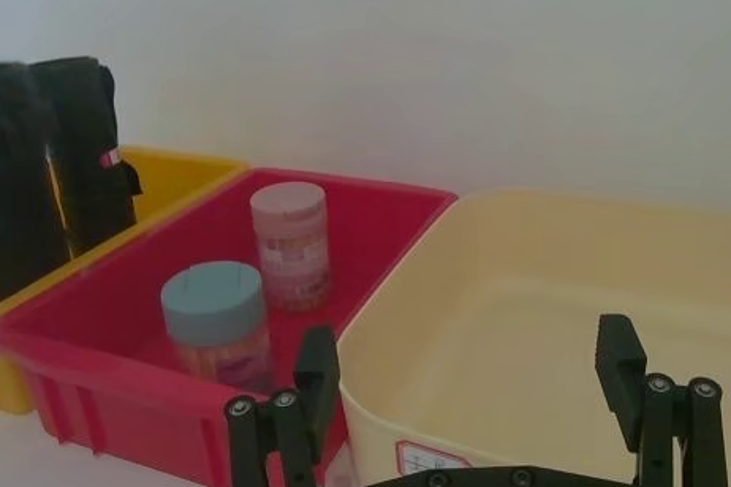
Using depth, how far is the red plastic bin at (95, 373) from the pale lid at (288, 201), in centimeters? Best guess: 16.4 centimeters.
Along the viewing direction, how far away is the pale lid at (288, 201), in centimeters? Estimated at 40.9 centimeters.
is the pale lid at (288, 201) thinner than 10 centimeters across yep
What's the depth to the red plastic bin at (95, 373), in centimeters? The depth is 27.6 centimeters.
